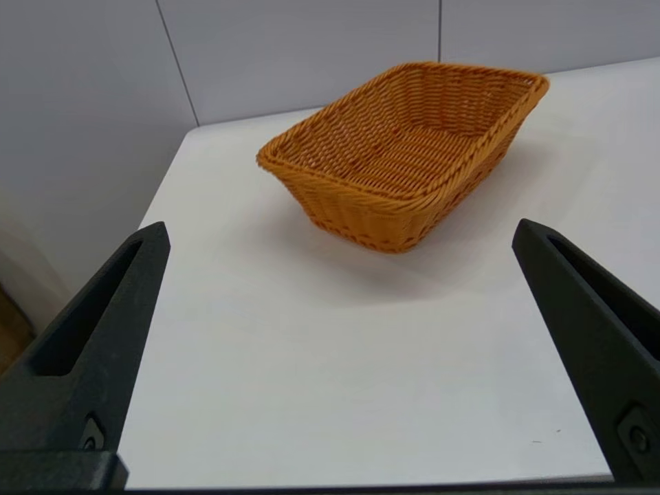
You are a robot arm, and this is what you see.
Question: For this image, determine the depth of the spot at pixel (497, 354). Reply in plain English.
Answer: Seen from the camera, the spot at pixel (497, 354) lies at a depth of 33.8 cm.

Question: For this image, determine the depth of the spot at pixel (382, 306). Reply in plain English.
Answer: Seen from the camera, the spot at pixel (382, 306) lies at a depth of 38.6 cm.

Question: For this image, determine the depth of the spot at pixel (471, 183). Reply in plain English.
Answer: Seen from the camera, the spot at pixel (471, 183) lies at a depth of 48.1 cm.

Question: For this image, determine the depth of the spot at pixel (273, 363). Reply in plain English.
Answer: Seen from the camera, the spot at pixel (273, 363) lies at a depth of 35.3 cm.

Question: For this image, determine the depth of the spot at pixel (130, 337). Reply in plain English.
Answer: Seen from the camera, the spot at pixel (130, 337) lies at a depth of 9.0 cm.

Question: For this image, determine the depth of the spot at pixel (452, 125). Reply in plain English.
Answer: Seen from the camera, the spot at pixel (452, 125) lies at a depth of 57.0 cm.

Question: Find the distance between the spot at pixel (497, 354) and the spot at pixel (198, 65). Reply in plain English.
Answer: As the crow flies, the spot at pixel (497, 354) to the spot at pixel (198, 65) is 57.7 cm.

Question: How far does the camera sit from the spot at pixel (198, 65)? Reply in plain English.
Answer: The camera sees the spot at pixel (198, 65) at a depth of 65.9 cm.

